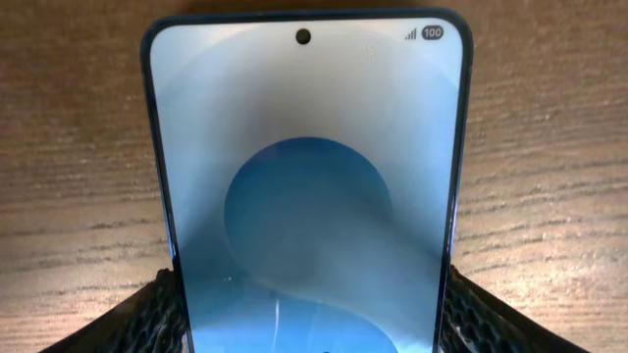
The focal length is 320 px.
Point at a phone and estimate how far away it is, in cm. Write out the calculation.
Location: (308, 101)
Endpoints: (161, 185), (458, 180)
Apparent span = sqrt((458 - 161)^2 + (185 - 180)^2) = 297 px
Physical span: about 7.6 cm
Depth = focal length * physical span / apparent span = 320 * 7.6 / 297 = 8.2 cm
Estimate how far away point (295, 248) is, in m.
0.087
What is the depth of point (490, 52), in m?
0.082
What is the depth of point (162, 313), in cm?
8.0
